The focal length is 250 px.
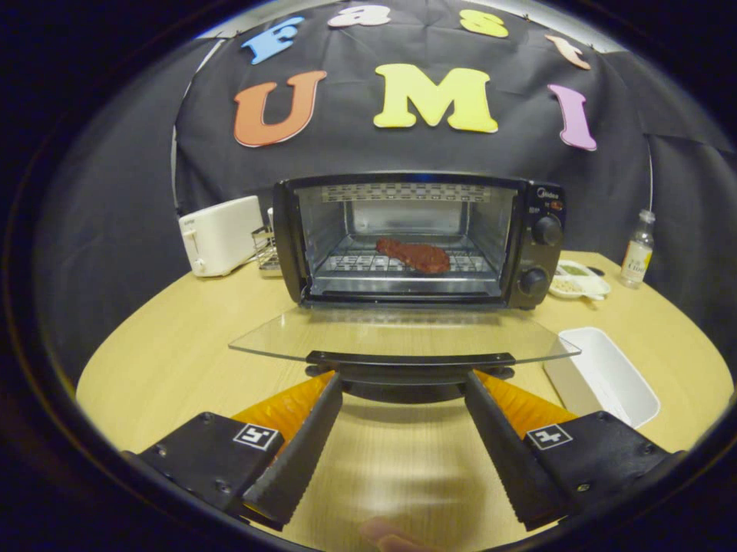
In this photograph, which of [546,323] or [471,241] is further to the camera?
[471,241]

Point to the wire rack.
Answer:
(368, 263)

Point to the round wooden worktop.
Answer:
(162, 353)

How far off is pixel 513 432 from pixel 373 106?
78.1cm

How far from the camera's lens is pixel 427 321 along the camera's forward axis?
0.309m

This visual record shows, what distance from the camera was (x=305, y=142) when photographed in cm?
59.6

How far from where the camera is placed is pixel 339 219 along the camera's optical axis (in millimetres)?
448

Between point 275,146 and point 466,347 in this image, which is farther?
point 275,146

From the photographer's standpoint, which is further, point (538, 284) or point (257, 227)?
point (257, 227)

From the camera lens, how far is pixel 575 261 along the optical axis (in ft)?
1.535

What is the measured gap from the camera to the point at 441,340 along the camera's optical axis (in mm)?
269

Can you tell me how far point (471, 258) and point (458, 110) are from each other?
52.9 centimetres

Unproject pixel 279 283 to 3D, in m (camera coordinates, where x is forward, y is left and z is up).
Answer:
(0.455, 0.172, -0.015)

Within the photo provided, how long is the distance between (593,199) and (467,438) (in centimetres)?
88.2

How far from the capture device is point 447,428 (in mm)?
155

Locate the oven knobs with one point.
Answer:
(546,230)

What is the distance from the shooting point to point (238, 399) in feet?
0.624

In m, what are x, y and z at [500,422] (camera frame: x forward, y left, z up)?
(0.075, -0.052, -0.072)

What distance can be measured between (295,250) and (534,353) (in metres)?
0.318

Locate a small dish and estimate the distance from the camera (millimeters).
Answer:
[579, 280], 343 millimeters

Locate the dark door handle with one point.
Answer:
(410, 361)

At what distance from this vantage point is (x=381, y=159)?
23.60 inches

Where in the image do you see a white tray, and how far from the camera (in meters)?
(604,376), 0.147 meters
